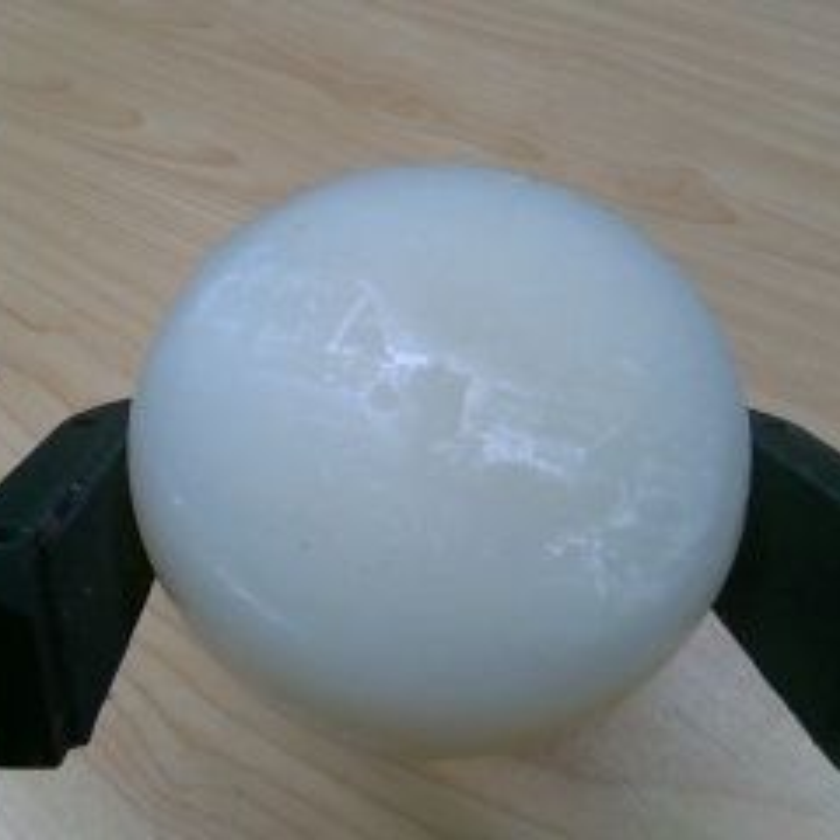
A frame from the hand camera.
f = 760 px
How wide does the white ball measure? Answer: The white ball: about 2.4 inches.
